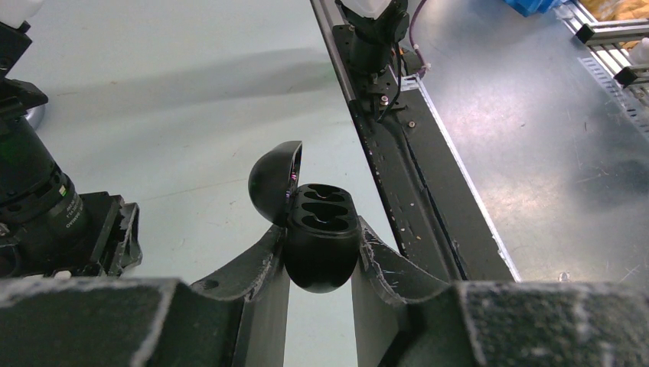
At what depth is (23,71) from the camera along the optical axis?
18.42 inches

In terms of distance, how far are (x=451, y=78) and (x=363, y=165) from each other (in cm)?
24.2

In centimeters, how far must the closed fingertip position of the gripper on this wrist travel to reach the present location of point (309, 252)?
4.4

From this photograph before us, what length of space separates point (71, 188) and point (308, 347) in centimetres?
25.9

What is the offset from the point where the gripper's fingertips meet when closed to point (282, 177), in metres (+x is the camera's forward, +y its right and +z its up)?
(-0.034, -0.014, 0.021)

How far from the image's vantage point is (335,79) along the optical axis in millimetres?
525

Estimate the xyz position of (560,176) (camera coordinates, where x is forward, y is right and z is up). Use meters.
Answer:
(0.471, 0.337, 0.011)

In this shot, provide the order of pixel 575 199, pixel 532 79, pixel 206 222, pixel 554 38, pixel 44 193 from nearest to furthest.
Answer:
1. pixel 44 193
2. pixel 206 222
3. pixel 575 199
4. pixel 532 79
5. pixel 554 38

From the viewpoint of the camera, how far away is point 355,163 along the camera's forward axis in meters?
0.450

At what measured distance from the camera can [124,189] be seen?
396 mm

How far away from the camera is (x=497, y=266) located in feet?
1.284

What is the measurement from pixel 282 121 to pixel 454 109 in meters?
0.269

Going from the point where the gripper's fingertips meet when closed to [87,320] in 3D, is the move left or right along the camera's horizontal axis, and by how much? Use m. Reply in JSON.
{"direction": "left", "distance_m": 0.021}

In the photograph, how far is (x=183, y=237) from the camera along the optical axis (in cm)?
37.5

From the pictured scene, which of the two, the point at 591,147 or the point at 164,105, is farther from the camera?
the point at 591,147

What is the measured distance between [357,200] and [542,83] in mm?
416

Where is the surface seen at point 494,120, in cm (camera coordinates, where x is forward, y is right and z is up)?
(51.2, 26.2, 9.9)

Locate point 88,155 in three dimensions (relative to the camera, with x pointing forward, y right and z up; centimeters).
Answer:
(41.4, -30.3, 3.6)

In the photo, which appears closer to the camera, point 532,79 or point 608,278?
point 608,278

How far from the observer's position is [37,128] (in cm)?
42.5

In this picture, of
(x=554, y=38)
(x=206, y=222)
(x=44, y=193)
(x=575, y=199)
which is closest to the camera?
(x=44, y=193)

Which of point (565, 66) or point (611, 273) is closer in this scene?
point (611, 273)

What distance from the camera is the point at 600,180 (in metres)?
0.475

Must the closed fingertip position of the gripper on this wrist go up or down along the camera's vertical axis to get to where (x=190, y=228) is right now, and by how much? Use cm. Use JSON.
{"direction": "down", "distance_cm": 3.3}

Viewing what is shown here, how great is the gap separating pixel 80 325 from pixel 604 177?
62.2 centimetres

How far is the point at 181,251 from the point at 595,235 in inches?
20.46

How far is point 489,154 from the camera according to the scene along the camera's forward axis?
0.477 meters
